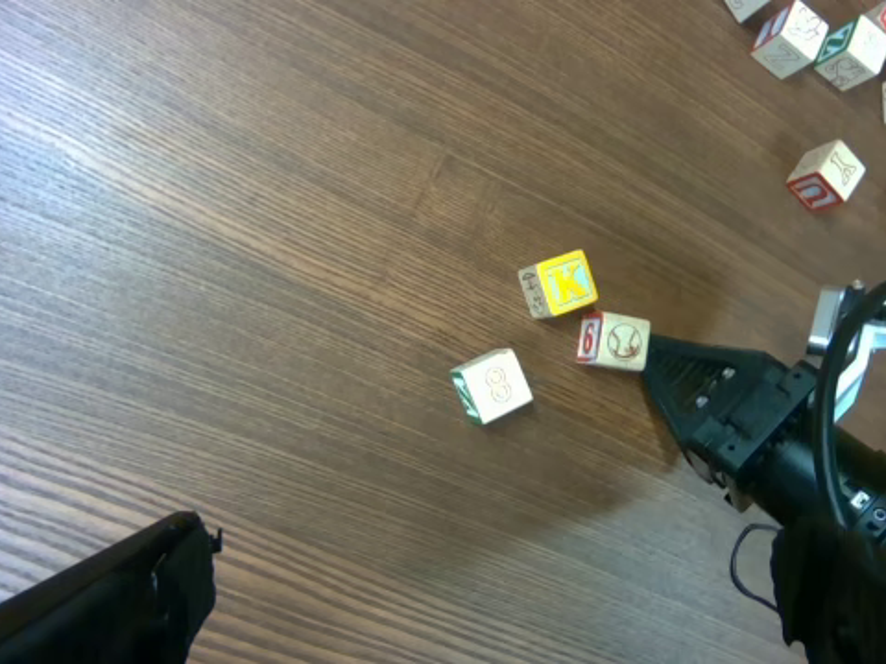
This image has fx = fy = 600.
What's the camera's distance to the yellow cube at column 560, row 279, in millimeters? 321 mm.
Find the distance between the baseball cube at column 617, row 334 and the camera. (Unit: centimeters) 33.1 cm.
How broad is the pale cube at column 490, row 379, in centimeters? 3.3 cm.
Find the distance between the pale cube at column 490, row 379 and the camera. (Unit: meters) 0.306 m.
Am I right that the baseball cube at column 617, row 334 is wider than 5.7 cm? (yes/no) No.
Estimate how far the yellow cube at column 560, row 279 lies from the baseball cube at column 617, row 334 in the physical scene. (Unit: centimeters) 4.5 cm.
